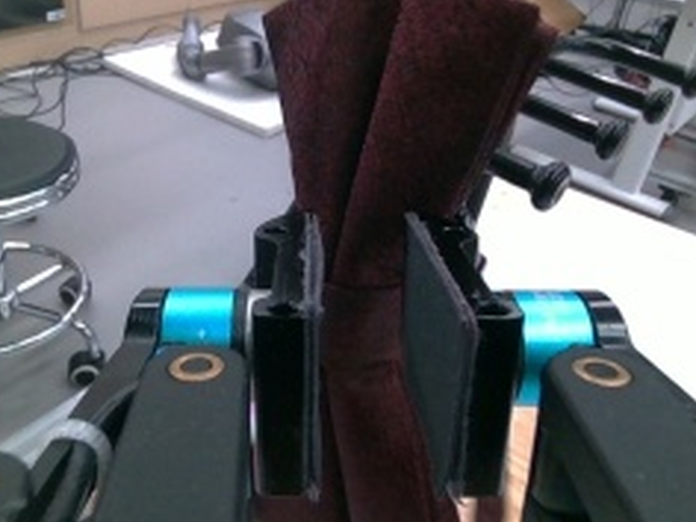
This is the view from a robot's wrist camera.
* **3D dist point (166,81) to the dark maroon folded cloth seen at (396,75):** 8 ft
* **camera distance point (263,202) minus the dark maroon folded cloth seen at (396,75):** 5 ft
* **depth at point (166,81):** 8 ft
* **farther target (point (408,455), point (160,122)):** point (160,122)
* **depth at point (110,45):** 8 ft
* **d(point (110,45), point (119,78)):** 1 ft
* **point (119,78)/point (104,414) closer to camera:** point (104,414)
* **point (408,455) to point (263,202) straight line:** 5 ft
